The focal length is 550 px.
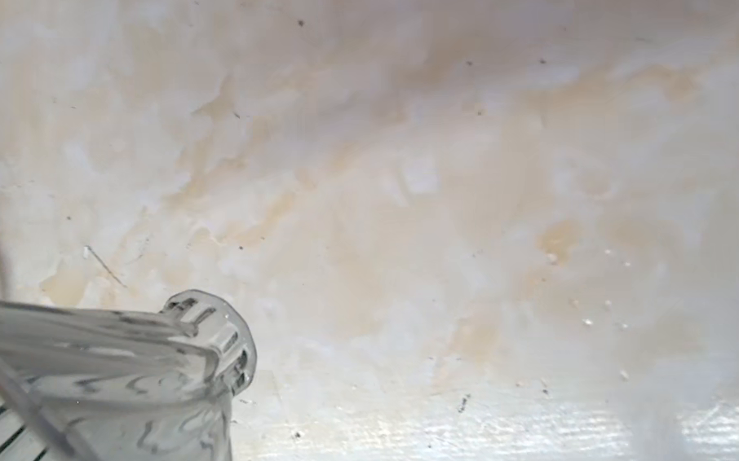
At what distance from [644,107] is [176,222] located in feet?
0.656

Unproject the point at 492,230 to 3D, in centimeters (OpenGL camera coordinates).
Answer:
(4.5, -0.1, -24.2)

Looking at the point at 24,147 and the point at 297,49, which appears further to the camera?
the point at 24,147

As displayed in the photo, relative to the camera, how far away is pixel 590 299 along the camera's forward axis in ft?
0.777

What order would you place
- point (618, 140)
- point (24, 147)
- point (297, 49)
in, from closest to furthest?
point (618, 140)
point (297, 49)
point (24, 147)

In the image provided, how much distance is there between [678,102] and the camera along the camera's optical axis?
224 mm

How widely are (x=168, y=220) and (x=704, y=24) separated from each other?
0.224 meters

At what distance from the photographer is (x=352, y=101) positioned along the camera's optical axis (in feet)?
0.810

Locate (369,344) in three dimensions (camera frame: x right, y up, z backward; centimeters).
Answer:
(-0.3, -4.9, -25.9)

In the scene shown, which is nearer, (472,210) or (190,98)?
(472,210)

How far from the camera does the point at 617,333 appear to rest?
0.776ft

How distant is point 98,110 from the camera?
0.910 ft

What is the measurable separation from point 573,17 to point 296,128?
10.9cm

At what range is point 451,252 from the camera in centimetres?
24.6

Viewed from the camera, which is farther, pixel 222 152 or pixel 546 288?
pixel 222 152

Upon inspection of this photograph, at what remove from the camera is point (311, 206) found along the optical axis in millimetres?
257

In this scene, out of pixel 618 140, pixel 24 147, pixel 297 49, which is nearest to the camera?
pixel 618 140

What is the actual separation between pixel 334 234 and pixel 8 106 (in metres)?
0.214

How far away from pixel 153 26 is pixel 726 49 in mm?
226

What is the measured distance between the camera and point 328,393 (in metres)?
0.266

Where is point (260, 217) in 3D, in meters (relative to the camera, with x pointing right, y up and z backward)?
(-0.054, 0.006, -0.263)

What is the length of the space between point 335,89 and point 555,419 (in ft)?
0.512

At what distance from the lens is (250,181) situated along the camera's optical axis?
0.860 ft
